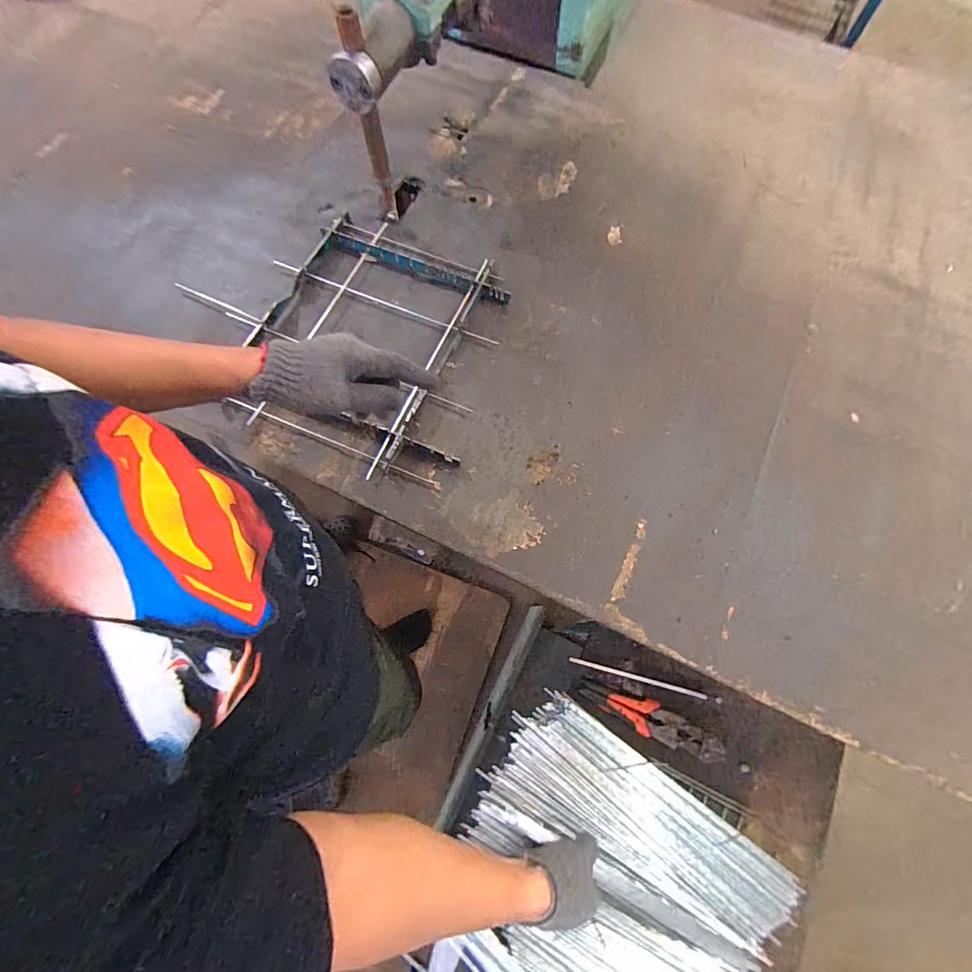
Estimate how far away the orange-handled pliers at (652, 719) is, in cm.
63.1
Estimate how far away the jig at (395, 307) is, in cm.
65.0
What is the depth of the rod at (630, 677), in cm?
65.4
